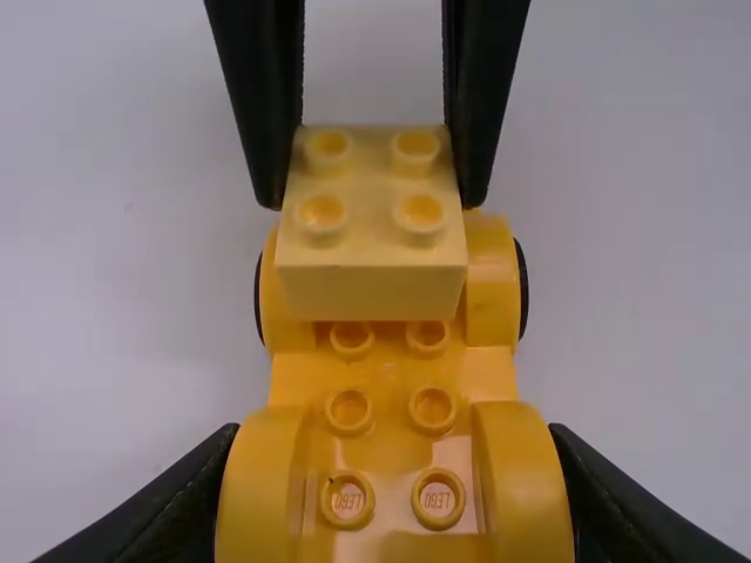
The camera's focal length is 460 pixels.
Calculate the end-effector-frame translation, excluding approach, that aligns the gripper with the pale-yellow plastic block located at (371, 245). In inches, please. Positive means left and down. [0, -2]
